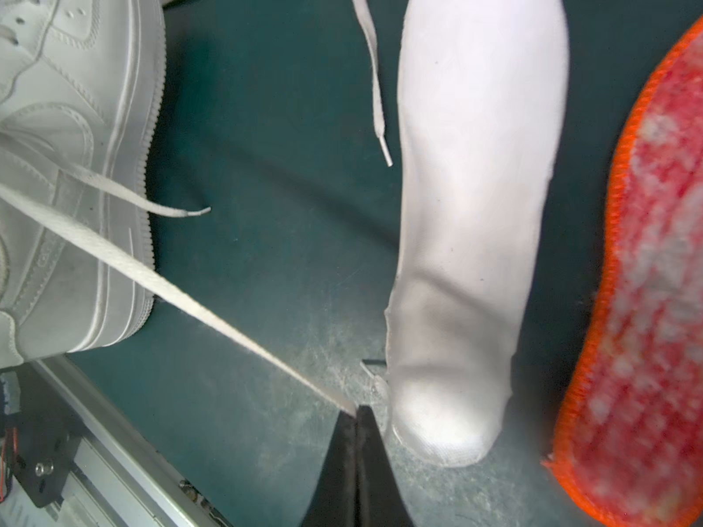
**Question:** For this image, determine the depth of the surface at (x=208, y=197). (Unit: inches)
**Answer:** Approximately 9in.

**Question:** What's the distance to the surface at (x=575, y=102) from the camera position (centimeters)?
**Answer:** Approximately 15cm.

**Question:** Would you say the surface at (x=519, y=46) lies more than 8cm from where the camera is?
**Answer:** Yes.

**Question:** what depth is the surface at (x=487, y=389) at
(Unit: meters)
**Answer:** Approximately 0.14m.

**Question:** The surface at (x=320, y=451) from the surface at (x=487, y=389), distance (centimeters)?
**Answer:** Approximately 11cm.

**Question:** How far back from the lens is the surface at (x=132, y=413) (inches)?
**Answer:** Approximately 9in.

